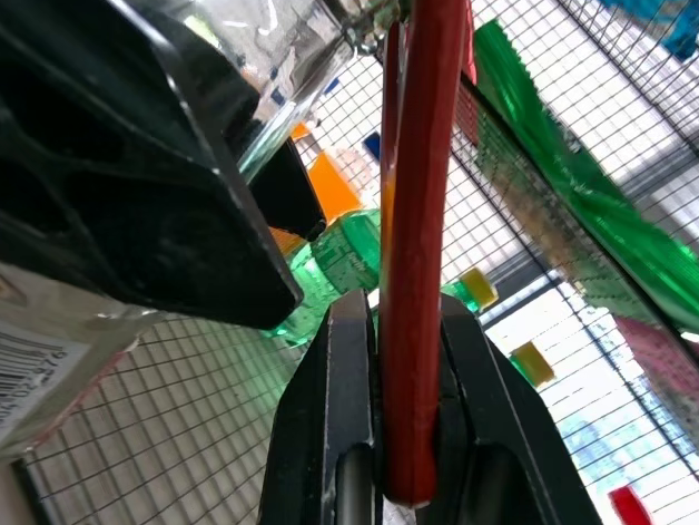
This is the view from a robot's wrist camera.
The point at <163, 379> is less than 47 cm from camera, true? Yep.
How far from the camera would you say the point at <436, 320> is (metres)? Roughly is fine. 0.06 m.
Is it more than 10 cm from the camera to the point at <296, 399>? Nope.
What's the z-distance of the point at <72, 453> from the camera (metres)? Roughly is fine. 0.17 m.
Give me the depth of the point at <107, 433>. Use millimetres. 185 mm.
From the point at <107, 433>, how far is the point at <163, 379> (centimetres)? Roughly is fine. 5 cm.
